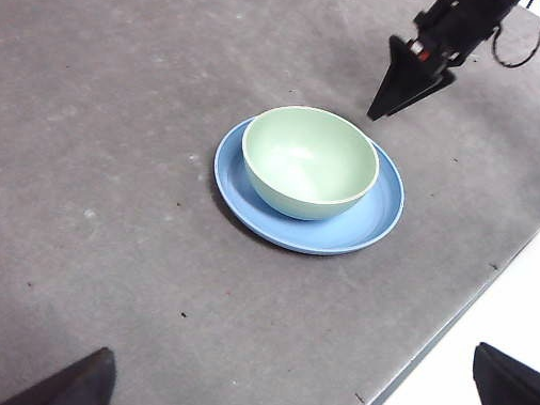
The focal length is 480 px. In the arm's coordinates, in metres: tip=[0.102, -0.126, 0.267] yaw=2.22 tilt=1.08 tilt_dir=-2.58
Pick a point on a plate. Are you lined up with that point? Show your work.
Plate: pixel (368, 214)
Where the gripper would land if lowered straight down: below the picture
Offset right in the picture ≈ 0.115 m
Offset up in the picture ≈ 0.297 m
Picture right, in the arm's axes = (cos(yaw), sin(yaw)) = (cos(2.22), sin(2.22)) = (-0.605, 0.797)
Picture up, in the arm's axes = (-sin(yaw), cos(yaw)) = (-0.797, -0.605)
Move = offset right · picture right + offset up · picture up = 0.115 · (-0.605, 0.797) + 0.297 · (-0.797, -0.605) = (-0.306, -0.088) m
Goal = tip + move = (0.102, -0.126) + (-0.306, -0.088) = (-0.204, -0.214) m
Length of the move = √((-0.306)² + (-0.088)²) = 0.318 m
Lined up (within 0.02 m)? 0.318 ≥ 0.02, so no
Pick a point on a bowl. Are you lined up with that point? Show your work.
Bowl: pixel (304, 161)
Where the gripper would land if lowered straight down: below the picture
Offset right in the picture ≈ 0.047 m
Offset up in the picture ≈ 0.366 m
Picture right, in the arm's axes = (cos(yaw), sin(yaw)) = (cos(2.22), sin(2.22)) = (-0.605, 0.797)
Picture up, in the arm's axes = (-sin(yaw), cos(yaw)) = (-0.797, -0.605)
Move = offset right · picture right + offset up · picture up = 0.047 · (-0.605, 0.797) + 0.366 · (-0.797, -0.605) = (-0.320, -0.184) m
Goal = tip + move = (0.102, -0.126) + (-0.320, -0.184) = (-0.218, -0.310) m
Length of the move = √((-0.320)² + (-0.184)²) = 0.369 m
Lined up (within 0.02 m)? 0.369 ≥ 0.02, so no
